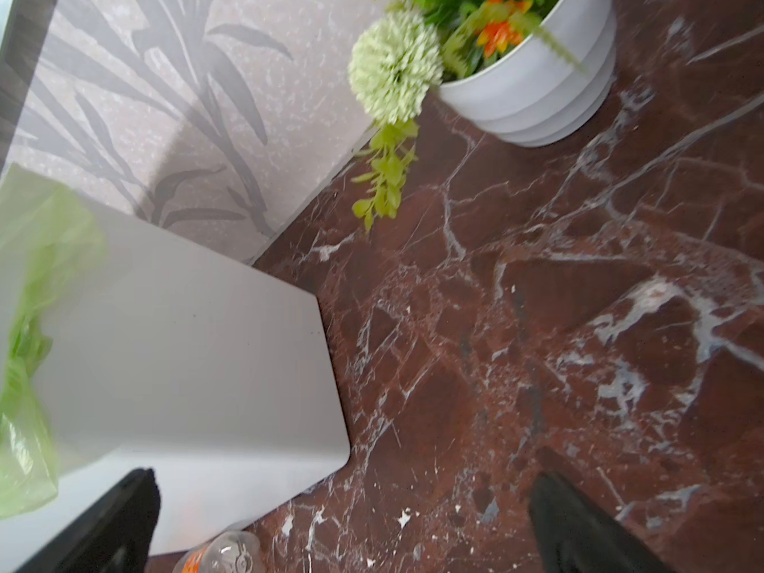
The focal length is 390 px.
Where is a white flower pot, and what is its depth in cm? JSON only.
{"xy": [529, 99], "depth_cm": 25.9}
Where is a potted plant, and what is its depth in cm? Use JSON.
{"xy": [495, 27], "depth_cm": 23.0}
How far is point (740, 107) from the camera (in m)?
0.23
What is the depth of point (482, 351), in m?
0.31
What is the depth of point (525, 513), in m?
0.25
